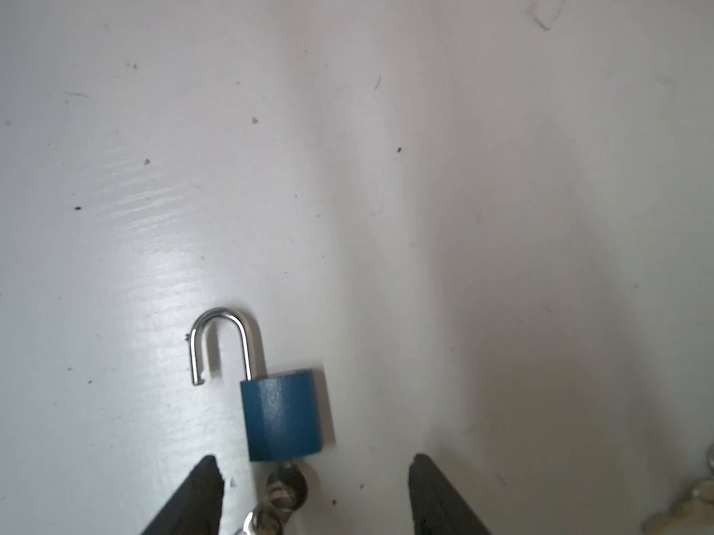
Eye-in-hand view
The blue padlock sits 1.9 centimetres from the gripper's fingertips.
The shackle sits 5.7 centimetres from the gripper's fingertips.
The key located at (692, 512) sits 13.0 centimetres from the gripper's fingertips.
